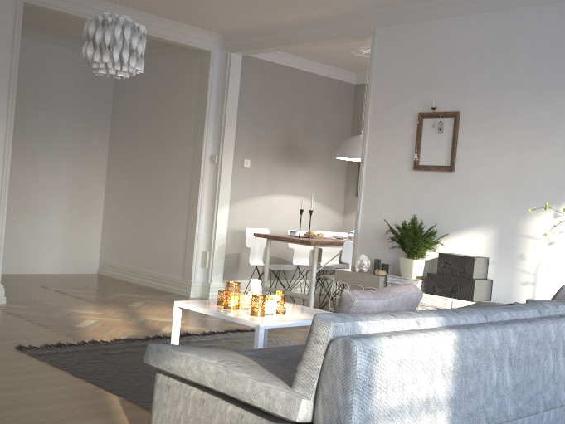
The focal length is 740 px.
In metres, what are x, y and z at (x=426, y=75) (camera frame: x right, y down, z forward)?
(1.16, -1.11, 5.91)

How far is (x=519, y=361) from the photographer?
288cm

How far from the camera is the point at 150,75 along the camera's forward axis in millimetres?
8694

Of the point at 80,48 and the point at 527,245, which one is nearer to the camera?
the point at 527,245

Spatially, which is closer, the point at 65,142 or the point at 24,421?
the point at 24,421

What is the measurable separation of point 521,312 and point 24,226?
6864mm

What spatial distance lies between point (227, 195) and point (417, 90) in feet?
8.86

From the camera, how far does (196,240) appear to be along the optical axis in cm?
786

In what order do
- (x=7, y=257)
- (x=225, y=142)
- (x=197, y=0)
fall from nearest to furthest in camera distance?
(x=197, y=0)
(x=225, y=142)
(x=7, y=257)

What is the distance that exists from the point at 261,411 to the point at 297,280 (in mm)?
6288

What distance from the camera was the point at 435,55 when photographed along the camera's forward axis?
5850 mm

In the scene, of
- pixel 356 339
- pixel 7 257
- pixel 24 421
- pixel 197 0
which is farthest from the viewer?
pixel 7 257

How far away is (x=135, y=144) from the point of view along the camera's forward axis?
8.85m

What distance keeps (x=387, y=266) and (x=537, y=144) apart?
5.08ft

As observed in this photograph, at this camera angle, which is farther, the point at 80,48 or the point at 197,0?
the point at 80,48

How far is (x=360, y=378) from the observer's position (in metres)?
2.23

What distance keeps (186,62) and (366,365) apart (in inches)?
253

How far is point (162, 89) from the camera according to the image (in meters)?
8.50

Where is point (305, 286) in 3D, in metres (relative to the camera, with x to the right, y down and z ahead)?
(0.29, 0.91, 8.97)

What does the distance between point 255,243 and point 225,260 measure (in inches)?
16.1

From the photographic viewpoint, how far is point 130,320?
6.17 meters

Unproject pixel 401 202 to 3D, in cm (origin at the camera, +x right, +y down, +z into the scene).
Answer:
(99, -8, 602)

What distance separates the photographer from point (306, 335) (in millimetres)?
6122
